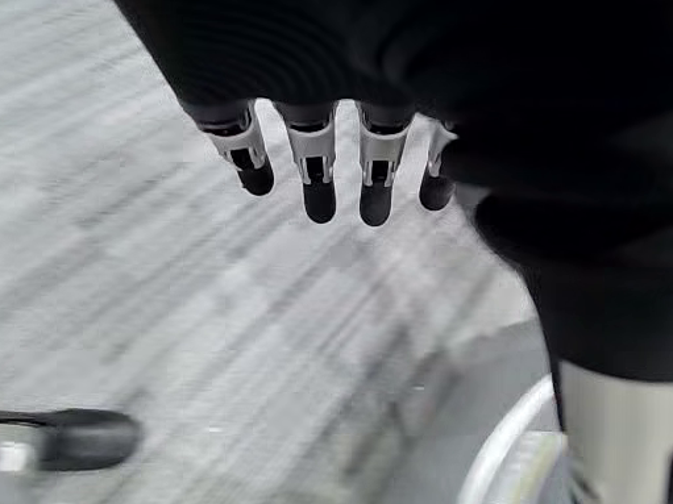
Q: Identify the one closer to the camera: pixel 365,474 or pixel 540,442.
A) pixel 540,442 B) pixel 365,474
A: A)
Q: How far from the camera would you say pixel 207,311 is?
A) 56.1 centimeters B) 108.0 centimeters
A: A)
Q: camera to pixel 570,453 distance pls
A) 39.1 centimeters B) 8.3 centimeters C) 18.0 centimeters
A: B)
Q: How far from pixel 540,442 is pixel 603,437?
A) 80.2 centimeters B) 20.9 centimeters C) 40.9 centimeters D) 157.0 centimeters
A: C)
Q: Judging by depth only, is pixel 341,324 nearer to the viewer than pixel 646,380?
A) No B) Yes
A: A)
